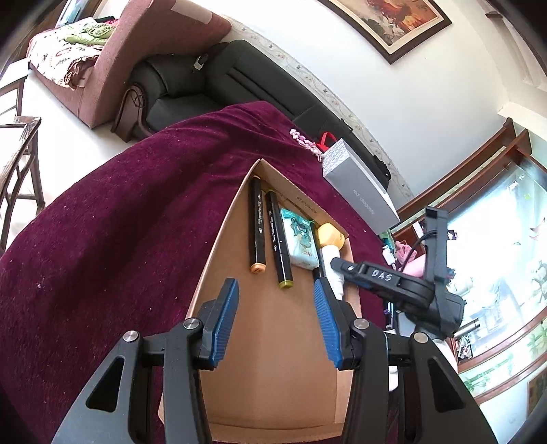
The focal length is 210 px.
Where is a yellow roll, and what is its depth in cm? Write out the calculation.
Location: (329, 236)
Opposite edges: (317, 234), (344, 237)
Size in the image = sqrt((344 - 317)^2 + (237 - 234)^2) = 27 px
Physical size ≈ 4.2 cm
Distance from the camera = focal length * physical size / size in the image = 210 * 4.2 / 27 = 32.7 cm
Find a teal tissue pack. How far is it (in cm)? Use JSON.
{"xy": [301, 245], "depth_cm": 25.0}
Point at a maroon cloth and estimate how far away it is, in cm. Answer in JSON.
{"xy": [112, 259], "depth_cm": 11.1}
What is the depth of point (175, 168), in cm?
19.1
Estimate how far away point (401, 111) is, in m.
1.311
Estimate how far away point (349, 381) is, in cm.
18.5
